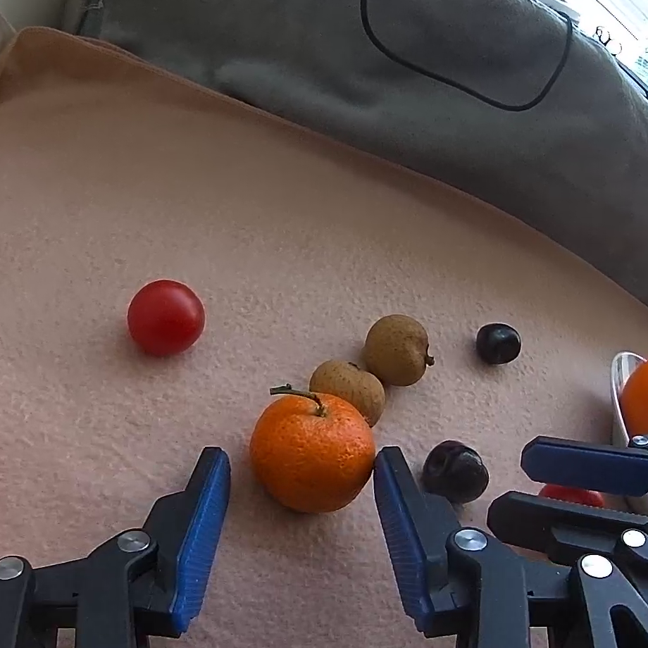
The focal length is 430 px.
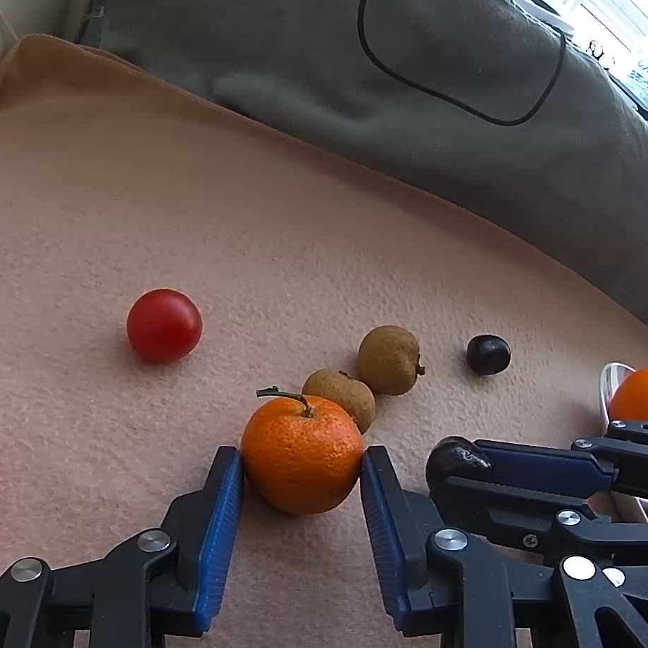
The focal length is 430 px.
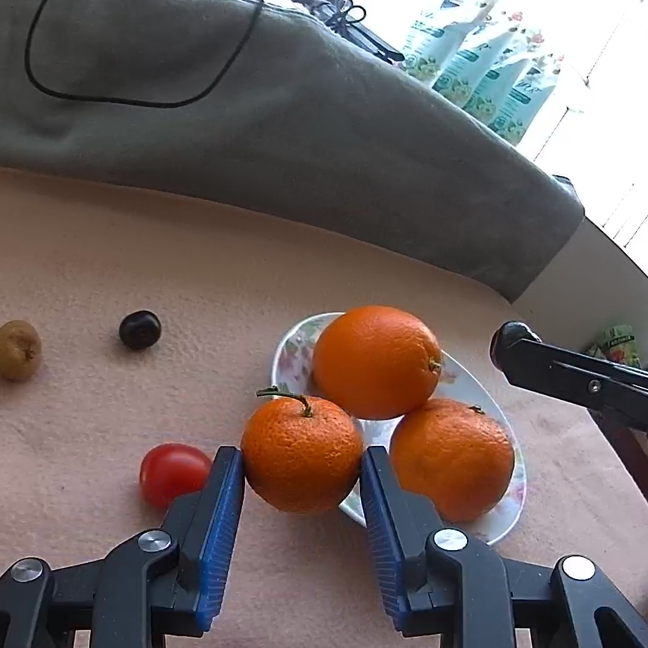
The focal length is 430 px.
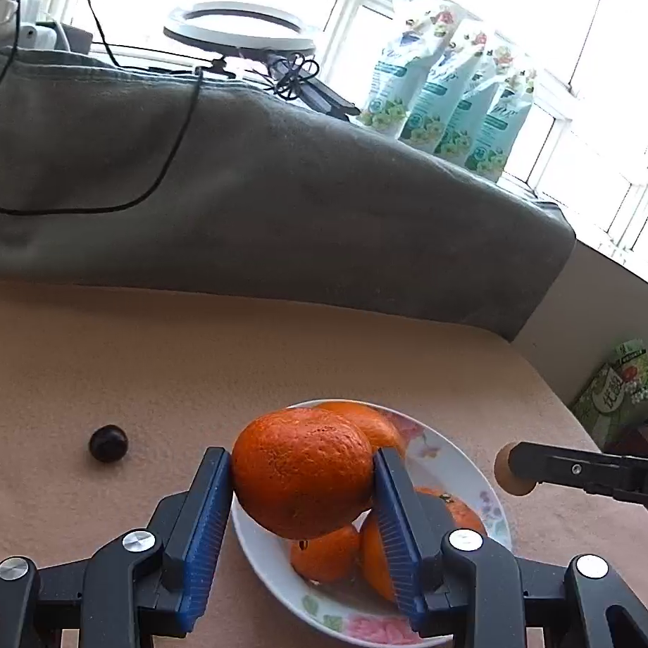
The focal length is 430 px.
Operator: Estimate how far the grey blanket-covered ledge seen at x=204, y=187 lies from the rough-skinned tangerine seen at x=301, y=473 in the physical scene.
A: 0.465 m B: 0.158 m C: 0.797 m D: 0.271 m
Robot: D
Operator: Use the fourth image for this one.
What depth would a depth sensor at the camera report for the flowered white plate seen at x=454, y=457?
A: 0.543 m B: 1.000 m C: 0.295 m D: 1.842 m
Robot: C
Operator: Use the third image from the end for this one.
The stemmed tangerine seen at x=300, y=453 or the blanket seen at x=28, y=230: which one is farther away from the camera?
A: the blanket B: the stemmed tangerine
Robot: A
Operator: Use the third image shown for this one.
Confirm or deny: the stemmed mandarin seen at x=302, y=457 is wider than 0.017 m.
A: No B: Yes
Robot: B
